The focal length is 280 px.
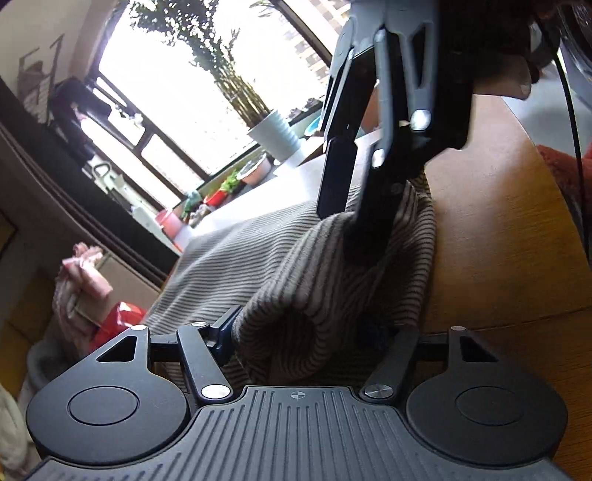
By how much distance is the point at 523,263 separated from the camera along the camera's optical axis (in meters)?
0.11

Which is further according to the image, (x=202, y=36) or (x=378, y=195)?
(x=202, y=36)

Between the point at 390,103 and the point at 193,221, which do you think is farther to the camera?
the point at 193,221

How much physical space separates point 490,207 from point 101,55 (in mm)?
3615

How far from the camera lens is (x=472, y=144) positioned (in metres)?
0.19

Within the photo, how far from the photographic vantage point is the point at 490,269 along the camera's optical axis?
12.3 cm

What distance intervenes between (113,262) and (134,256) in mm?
278

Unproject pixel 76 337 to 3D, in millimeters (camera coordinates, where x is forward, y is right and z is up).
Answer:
(744, -817, -345)

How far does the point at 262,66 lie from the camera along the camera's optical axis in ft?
6.39

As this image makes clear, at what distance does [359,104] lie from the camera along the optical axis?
0.496 feet

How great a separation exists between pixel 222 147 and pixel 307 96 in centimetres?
124.1

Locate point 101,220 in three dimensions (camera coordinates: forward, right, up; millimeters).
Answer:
(1224, -1056, 127)

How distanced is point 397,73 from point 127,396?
0.13 metres

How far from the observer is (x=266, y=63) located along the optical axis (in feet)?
6.29

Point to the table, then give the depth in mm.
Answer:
[500,241], 127 mm

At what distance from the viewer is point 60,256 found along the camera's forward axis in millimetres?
1116

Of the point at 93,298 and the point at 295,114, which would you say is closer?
the point at 93,298

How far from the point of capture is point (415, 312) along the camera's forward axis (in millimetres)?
132
